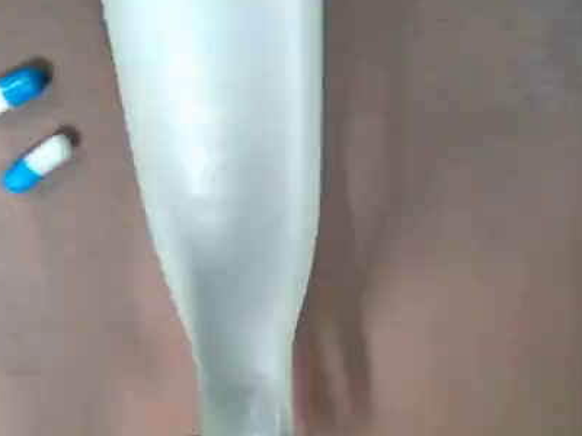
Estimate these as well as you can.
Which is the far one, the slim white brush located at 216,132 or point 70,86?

Point 70,86

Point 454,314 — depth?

8.2 inches

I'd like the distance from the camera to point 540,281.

8.3 inches

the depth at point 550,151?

7.3 inches

